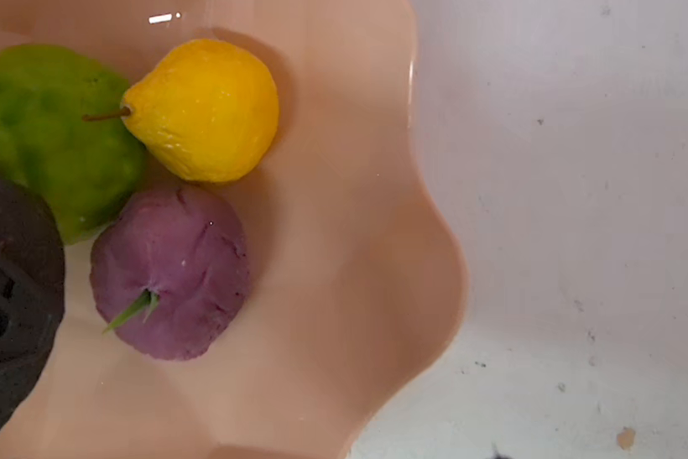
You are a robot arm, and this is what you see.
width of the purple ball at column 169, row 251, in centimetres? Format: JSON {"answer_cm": 5.1}
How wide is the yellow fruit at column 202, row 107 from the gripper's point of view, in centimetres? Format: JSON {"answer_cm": 4.9}
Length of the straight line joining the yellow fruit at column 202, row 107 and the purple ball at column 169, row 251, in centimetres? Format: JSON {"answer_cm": 4.6}
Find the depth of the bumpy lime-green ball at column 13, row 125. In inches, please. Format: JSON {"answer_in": 7.4}
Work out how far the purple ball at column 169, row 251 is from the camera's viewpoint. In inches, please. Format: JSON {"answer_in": 7.3}
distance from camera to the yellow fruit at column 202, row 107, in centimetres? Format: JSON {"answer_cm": 19.2}
